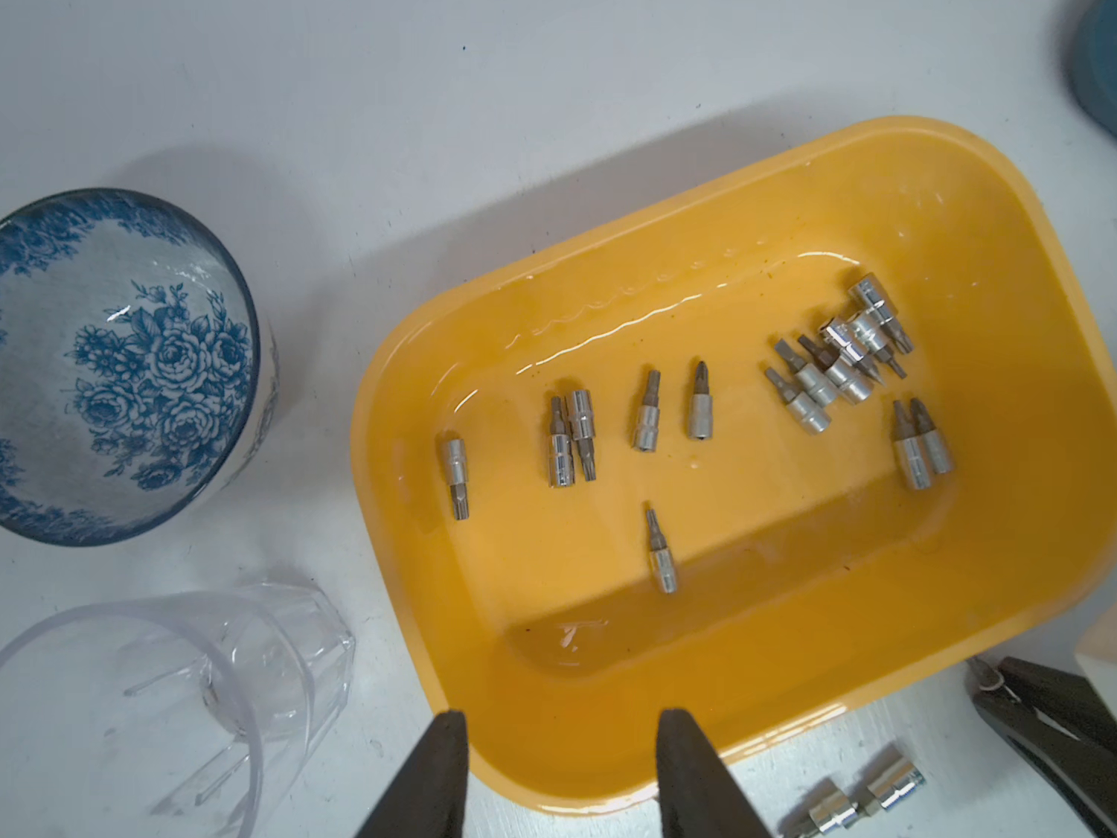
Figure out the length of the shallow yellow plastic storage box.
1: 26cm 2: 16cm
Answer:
1: 26cm
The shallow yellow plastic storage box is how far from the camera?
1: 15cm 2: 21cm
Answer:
2: 21cm
